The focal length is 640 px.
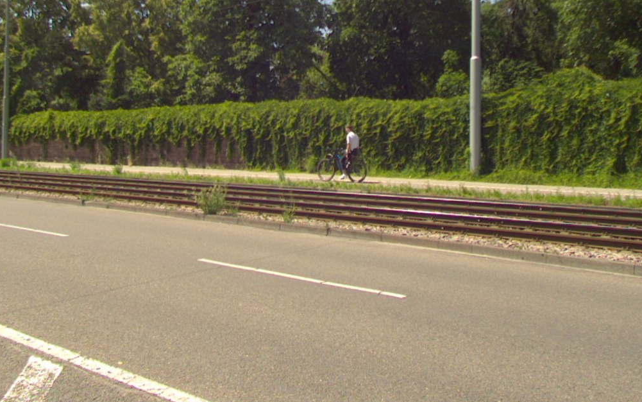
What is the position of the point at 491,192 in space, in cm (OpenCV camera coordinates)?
(436, -25, 1707)

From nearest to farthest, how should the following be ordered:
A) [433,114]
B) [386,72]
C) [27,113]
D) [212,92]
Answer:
[433,114], [212,92], [386,72], [27,113]

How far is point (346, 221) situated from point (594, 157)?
1072 centimetres

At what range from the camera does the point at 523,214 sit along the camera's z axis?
13.5 meters

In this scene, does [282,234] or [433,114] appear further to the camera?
[433,114]

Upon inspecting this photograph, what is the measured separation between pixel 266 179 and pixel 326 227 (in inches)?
513

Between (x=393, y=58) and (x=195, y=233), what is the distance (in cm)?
2339

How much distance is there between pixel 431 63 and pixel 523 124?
12.2m

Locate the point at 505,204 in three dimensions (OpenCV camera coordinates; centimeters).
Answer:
(430, 4, 1557)

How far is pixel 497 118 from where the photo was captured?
70.0 ft

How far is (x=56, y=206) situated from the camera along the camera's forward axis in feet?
49.4

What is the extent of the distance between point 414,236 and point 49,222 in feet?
21.9

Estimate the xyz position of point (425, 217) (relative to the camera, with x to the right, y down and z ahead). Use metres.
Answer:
(2.05, 0.29, 13.03)

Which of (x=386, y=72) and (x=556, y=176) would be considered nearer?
(x=556, y=176)

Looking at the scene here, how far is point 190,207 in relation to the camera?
1485cm

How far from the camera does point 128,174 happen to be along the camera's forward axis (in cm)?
2826

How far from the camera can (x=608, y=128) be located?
19424 millimetres

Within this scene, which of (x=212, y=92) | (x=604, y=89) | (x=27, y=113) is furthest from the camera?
(x=27, y=113)

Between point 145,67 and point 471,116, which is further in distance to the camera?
point 145,67

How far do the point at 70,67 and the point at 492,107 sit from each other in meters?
31.8

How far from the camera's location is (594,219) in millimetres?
12742

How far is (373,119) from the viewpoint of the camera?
78.6 feet

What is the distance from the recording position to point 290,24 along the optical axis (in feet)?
103
